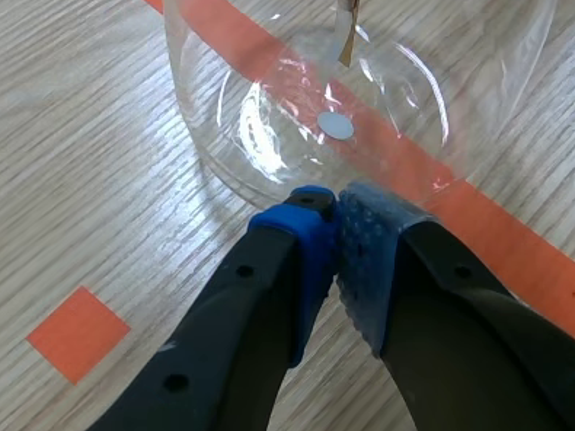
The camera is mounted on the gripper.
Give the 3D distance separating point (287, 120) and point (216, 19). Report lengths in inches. It's about 1.9 inches.
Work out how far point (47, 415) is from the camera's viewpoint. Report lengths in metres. Somewhere near 0.148 metres.
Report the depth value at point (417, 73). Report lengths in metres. 0.189 metres from the camera.
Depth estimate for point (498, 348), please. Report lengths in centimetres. Somewhere near 7.4 centimetres.
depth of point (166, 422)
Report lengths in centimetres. 6.2 centimetres.
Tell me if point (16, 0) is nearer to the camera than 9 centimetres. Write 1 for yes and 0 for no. 0
